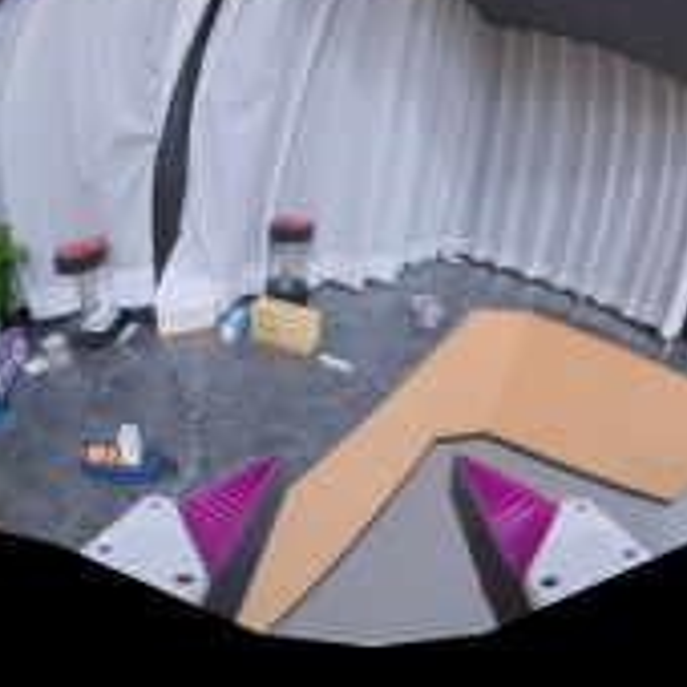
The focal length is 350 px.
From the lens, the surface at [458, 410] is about 6.0ft away.
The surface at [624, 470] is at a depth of 4.9ft.
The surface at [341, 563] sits 3.9ft from the camera.
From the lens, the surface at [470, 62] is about 4.2ft away.
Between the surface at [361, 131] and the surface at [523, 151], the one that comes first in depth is the surface at [361, 131].
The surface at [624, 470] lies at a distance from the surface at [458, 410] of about 3.8ft.
